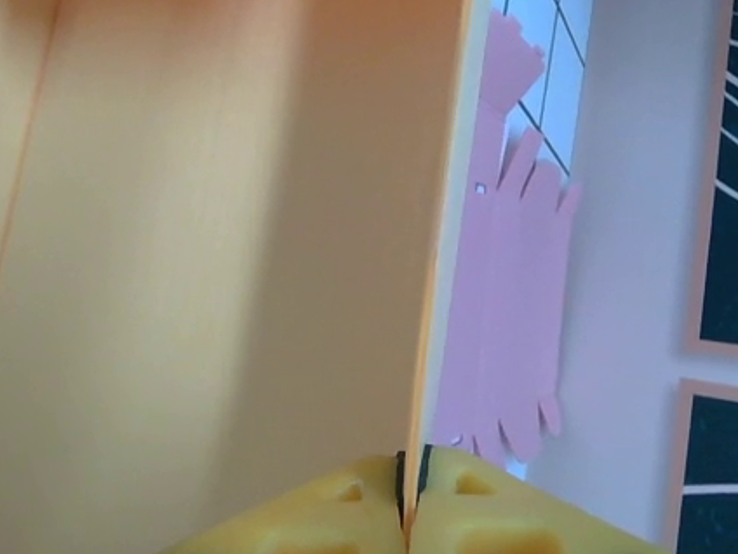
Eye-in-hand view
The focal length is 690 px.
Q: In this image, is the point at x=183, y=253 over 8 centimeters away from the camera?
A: Yes
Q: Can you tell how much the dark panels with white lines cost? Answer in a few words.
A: No, the photo doesn't show that.
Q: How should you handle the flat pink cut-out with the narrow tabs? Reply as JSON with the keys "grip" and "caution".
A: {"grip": "pinch it gently by the broad flat part", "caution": "avoid bending or tearing the narrow tabs"}
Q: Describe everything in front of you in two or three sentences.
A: A large tan surface fills the left side of the view, and its thin edge runs down to between my yellow gripper fingers. Beyond that edge is a flat pink cut-out with rounded tabs, near a white area with a dark grid. On the right, dark panels with white lines and pinkish borders lie against a pale lavender surface.
